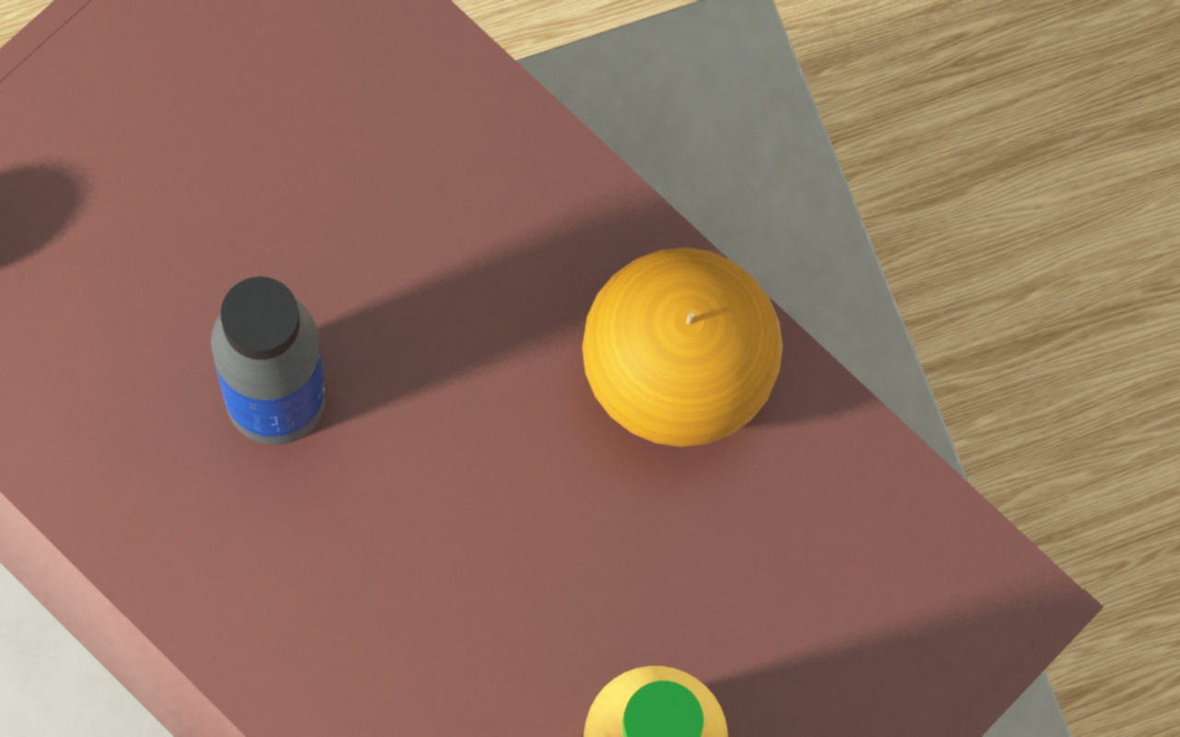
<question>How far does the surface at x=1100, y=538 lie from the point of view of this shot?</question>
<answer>Approx. 8.0 ft</answer>
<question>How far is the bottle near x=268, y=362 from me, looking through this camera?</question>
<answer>Approx. 4.0 ft</answer>
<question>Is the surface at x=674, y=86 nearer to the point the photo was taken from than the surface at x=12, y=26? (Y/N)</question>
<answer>Y</answer>
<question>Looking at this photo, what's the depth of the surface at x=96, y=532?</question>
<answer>Approx. 4.3 ft</answer>
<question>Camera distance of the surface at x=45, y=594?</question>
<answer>Approx. 5.3 ft</answer>
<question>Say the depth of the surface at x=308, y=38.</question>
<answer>Approx. 4.5 ft</answer>
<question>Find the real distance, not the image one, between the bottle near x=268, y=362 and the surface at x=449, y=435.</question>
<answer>Approx. 0.4 ft</answer>
